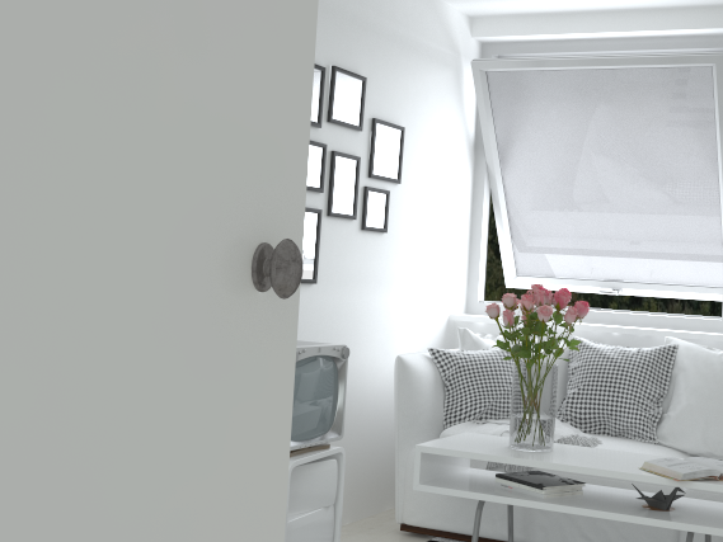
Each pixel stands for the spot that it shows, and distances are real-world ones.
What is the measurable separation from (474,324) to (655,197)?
3.73 feet

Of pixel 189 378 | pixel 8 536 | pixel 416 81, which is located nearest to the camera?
pixel 8 536

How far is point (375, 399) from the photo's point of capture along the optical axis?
5.19 metres

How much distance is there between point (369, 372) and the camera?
5120mm

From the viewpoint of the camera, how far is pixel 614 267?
5976 millimetres

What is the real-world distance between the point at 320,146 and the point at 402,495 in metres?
1.53

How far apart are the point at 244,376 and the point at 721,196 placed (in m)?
5.09

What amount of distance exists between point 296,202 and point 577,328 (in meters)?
4.83

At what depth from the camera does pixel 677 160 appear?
5510 millimetres

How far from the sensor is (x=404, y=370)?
16.0ft

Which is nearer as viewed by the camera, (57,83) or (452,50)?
(57,83)

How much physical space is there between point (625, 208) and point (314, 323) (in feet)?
6.50

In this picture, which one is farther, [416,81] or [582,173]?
[582,173]

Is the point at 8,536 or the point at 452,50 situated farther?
the point at 452,50

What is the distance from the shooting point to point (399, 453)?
4.86 m

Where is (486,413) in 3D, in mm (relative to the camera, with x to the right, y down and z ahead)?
(558, 636, 5027)

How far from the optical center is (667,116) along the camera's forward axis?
17.8 feet

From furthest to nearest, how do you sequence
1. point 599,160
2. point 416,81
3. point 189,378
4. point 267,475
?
point 599,160
point 416,81
point 267,475
point 189,378

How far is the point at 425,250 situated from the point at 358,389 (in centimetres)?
87

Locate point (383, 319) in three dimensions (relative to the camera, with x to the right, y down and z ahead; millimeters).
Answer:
(101, 222, 5209)

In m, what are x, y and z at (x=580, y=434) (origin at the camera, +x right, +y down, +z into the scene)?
(0.93, 0.70, 4.77)

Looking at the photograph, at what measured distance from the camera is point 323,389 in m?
4.03

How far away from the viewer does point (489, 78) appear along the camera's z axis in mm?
5775
